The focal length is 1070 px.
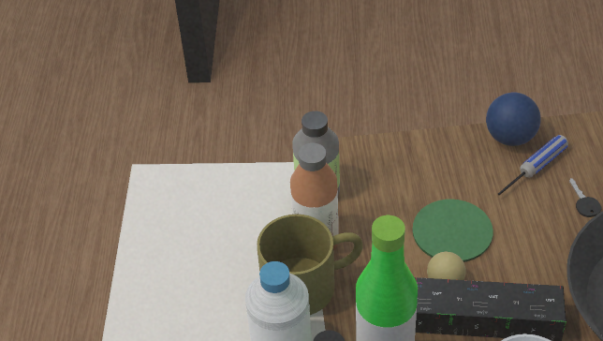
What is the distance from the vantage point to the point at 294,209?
120.6 cm

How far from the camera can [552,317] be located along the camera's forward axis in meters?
1.135

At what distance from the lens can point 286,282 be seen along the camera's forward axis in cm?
107.1

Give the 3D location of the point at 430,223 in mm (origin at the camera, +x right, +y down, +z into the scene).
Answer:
(152, 62, 1271)

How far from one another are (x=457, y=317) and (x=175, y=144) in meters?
1.374

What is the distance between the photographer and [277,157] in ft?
7.821

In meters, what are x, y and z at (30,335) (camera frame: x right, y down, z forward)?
(-0.531, 0.324, 2.091)

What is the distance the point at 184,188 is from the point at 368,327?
1.220 ft

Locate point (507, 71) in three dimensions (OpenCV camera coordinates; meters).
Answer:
(0.484, -0.233, 2.539)

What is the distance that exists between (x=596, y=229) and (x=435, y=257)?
18.7 cm

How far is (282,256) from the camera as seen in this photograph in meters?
1.236

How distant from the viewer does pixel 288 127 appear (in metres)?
2.445

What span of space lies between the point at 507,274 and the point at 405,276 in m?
0.245

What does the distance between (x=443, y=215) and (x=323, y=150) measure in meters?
0.202

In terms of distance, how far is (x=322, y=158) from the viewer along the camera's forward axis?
115.0cm

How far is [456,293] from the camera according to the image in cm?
116.0

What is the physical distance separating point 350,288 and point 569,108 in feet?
4.518

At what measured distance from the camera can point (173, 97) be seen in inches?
99.55
